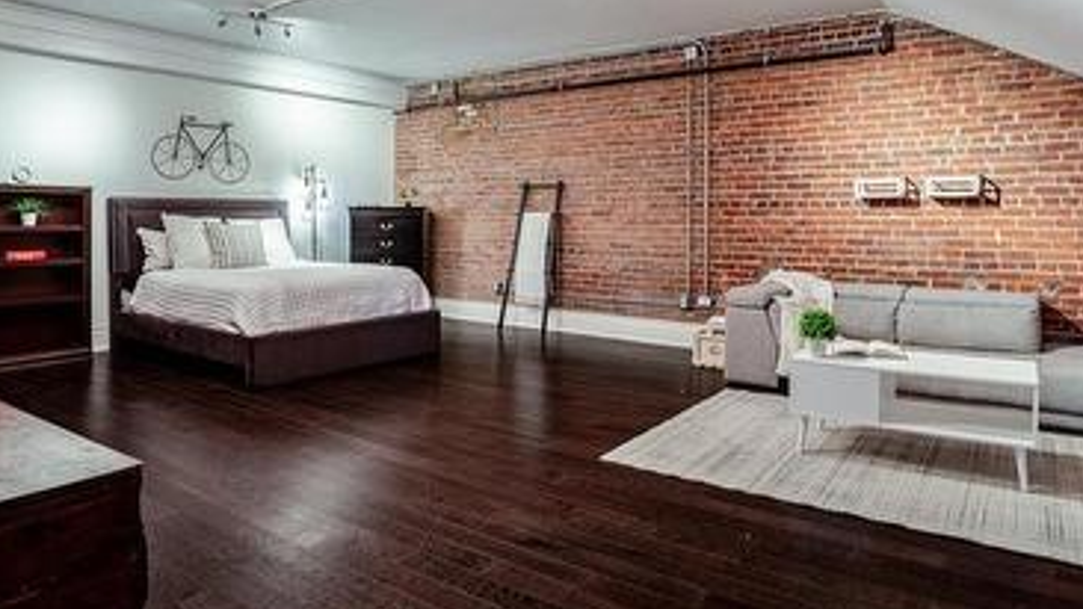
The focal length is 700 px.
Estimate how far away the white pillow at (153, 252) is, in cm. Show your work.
Endpoints: (149, 227), (156, 271)
Physical size ≈ 36.7 cm
Apparent size = √((156 - 149)² + (271 - 227)²) = 45 px
Depth = focal length × physical size / apparent size = 700 × 36.7 / 45 = 570.9 cm
